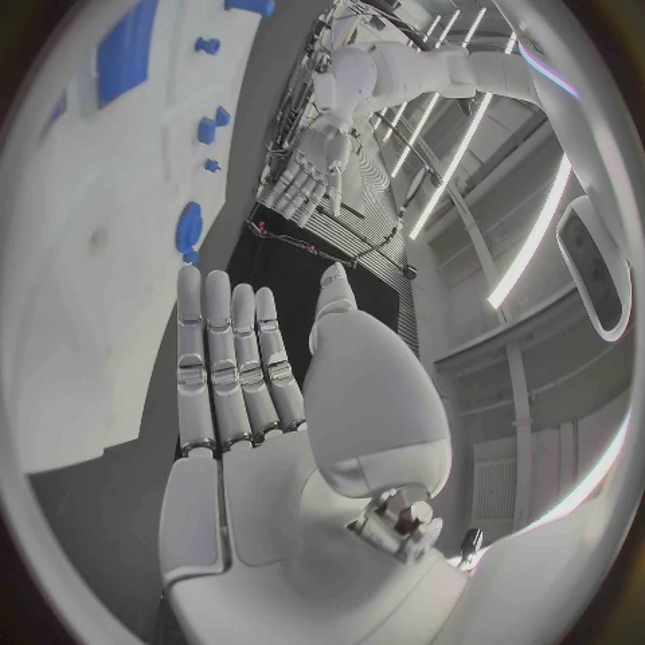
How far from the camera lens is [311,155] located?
261mm

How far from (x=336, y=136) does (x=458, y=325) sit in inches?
116.89

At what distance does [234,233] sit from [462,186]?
3150 mm

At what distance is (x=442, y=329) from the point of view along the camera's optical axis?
217.3cm

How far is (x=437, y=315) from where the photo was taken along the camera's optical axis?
7.270ft

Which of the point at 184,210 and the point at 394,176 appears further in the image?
the point at 394,176

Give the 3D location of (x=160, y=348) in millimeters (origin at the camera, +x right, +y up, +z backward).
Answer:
(-262, -36, -236)

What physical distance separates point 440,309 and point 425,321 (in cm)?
55.9

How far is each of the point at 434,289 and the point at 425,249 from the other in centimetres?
65.0

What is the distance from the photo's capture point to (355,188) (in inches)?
29.01

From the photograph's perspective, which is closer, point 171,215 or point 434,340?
point 171,215

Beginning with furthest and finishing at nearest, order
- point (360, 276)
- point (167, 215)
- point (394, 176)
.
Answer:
point (394, 176) > point (360, 276) > point (167, 215)

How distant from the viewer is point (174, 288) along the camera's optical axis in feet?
0.797

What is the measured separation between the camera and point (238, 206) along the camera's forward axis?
1.752 feet

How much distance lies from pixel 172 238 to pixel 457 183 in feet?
11.138

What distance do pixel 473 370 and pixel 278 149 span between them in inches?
95.87

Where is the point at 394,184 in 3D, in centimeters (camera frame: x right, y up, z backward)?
(139.9, 198.4, -272.5)

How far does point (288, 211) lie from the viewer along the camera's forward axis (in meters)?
0.299

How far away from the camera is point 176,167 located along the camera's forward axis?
133 mm

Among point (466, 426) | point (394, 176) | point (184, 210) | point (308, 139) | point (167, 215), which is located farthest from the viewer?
point (394, 176)

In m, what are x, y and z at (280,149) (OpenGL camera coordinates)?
(-0.150, 0.569, -0.608)

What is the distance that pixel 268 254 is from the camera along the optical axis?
108.3cm

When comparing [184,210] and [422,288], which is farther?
[422,288]
